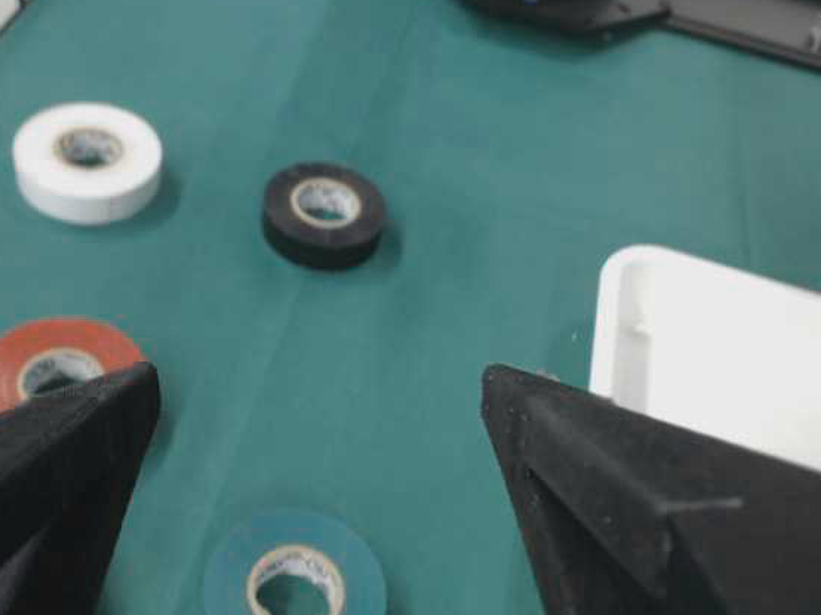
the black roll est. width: 0.062 metres.
